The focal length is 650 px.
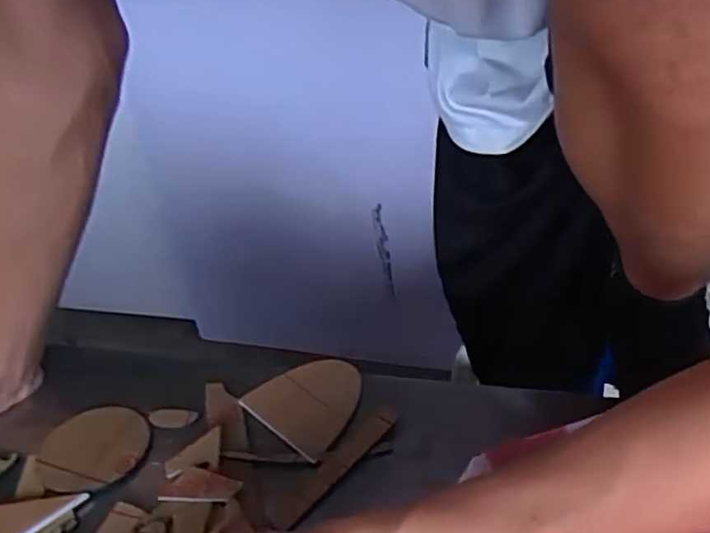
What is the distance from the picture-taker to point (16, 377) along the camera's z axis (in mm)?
487

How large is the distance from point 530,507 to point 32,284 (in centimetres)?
33.9

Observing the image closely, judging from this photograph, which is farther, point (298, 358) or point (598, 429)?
point (298, 358)

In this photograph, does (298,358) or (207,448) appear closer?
(207,448)

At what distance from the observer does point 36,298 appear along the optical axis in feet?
1.472

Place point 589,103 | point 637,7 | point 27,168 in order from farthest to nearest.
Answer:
1. point 27,168
2. point 589,103
3. point 637,7

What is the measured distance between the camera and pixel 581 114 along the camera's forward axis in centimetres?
23.0

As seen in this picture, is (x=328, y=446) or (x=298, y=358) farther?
(x=298, y=358)

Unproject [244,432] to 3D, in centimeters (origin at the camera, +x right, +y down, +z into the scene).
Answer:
(-7.5, 11.7, 45.8)

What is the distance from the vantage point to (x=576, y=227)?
505 mm

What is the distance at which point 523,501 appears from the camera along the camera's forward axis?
245 millimetres

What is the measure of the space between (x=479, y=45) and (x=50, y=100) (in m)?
0.287

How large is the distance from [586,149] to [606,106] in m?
0.045

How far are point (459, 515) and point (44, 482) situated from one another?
1.034ft

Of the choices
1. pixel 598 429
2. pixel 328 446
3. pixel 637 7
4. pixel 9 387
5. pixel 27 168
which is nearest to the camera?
pixel 637 7

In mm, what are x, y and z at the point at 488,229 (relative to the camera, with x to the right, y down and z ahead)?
(116, -31, 556)

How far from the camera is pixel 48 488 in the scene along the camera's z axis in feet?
1.460

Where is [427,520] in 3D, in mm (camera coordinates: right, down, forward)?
(30, 107, 261)

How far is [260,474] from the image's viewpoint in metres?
0.428

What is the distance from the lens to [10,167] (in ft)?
1.284

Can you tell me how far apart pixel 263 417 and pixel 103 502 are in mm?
112

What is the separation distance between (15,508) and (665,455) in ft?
1.308

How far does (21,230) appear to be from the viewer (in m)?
0.404
